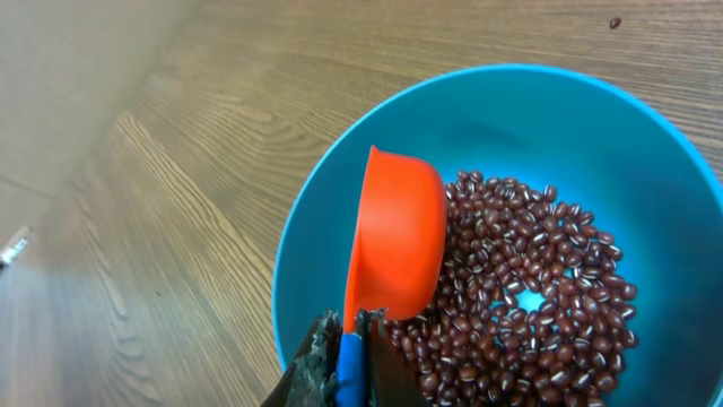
The difference in camera distance, the spot at (177, 279) minus the scoop at (394, 236), is 285 mm.
The range from the camera to the bowl at (322, 198) is 199 mm.
The z-distance from the camera to the beans at (542, 305) is 164 mm.
Measured from the camera, the closer of the spot at (593, 357) and the spot at (515, 309) is the spot at (593, 357).
From the viewpoint of this photo, the spot at (635, 199) is 142 mm away.
The depth of the spot at (35, 136) exceeds that of the spot at (497, 24) by 361 mm.
